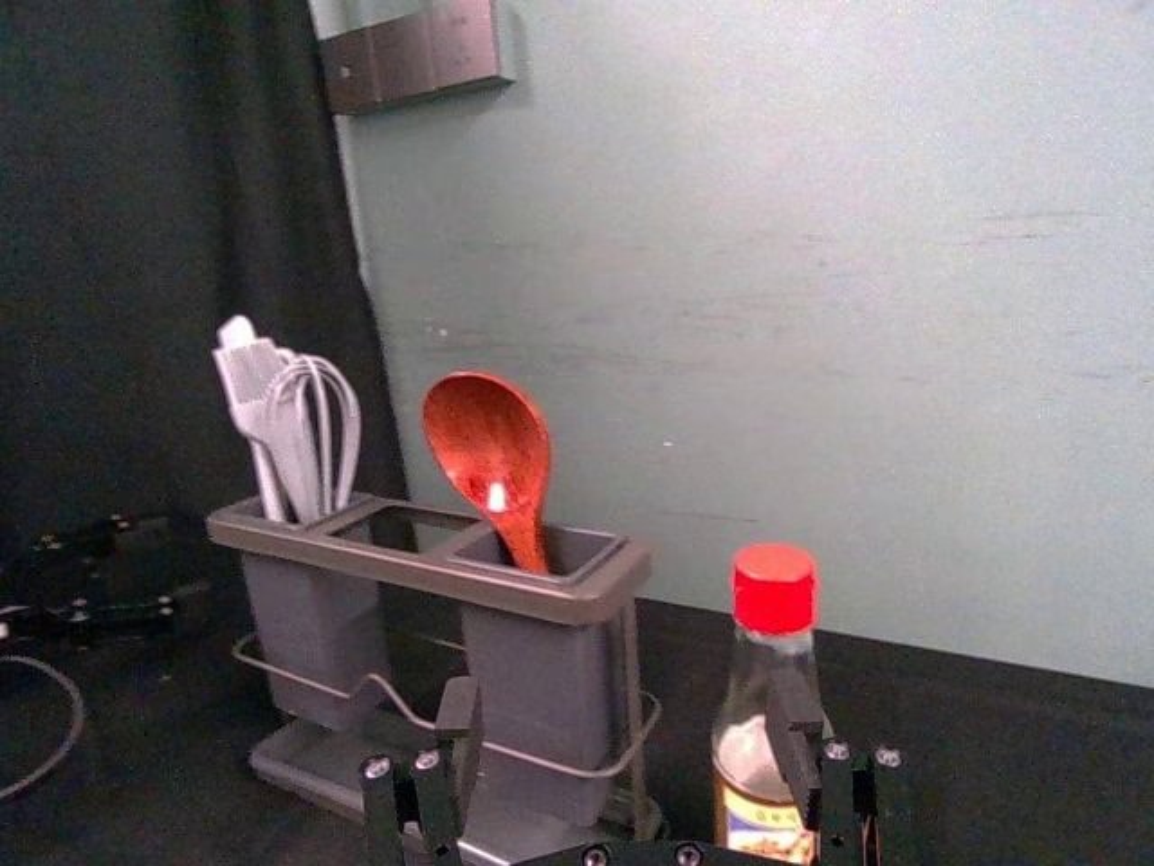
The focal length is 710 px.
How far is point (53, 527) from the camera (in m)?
0.803
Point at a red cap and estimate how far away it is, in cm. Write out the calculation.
Pixel: (776, 576)
Edge pixels: (776, 543), (776, 634)
Size in the image = 634 - 543 = 91 px
True size: about 3.3 cm
Distance from the camera = focal length * true size / size in the image = 710 * 3.3 / 91 = 25.7 cm
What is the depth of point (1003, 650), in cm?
75.7
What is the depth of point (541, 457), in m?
0.312
